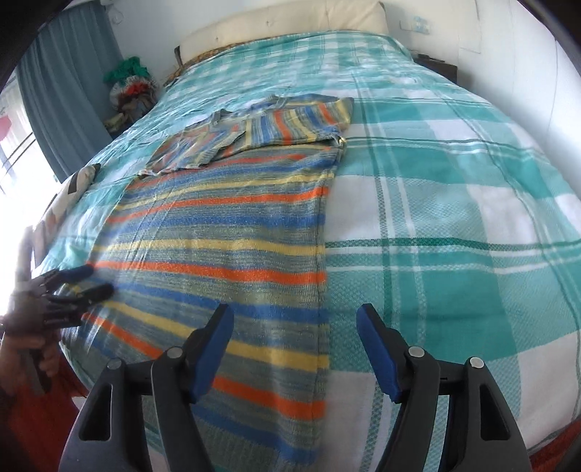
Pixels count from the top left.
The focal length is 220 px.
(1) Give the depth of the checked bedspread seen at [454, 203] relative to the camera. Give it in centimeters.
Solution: about 15.9 centimeters
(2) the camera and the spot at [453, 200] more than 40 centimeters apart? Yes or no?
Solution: no
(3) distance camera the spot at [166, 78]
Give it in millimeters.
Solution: about 1439 millimeters
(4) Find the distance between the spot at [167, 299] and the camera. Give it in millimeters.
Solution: about 155 millimeters
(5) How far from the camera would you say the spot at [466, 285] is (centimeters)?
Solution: about 11.7 centimeters
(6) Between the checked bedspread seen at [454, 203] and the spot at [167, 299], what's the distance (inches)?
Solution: about 10.1 inches
